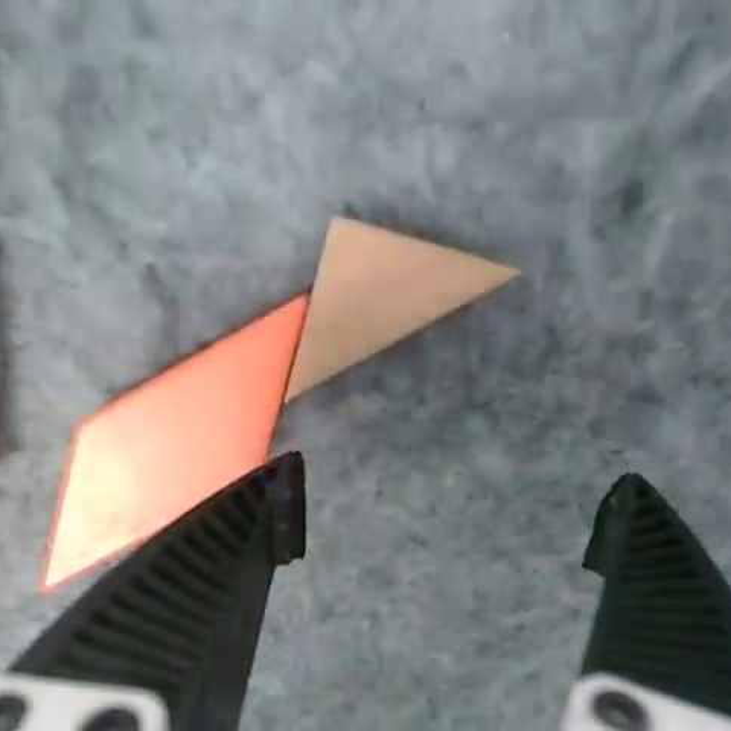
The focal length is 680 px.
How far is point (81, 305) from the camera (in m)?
0.128
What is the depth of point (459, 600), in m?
0.142
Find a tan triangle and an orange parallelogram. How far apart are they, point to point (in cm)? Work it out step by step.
Tan triangle: pixel (384, 305), depth ~ 12.2 cm
Orange parallelogram: pixel (172, 442), depth ~ 12.6 cm
Offset across the image ~ 4.6 cm
Depth offset = 12.6 - 12.2 = 0.4 cm
Total distance = sqrt(offset across the image**2 + depth offset**2) = sqrt(4.6**2 + 0.4**2) = 4.6 cm
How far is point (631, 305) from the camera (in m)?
0.131
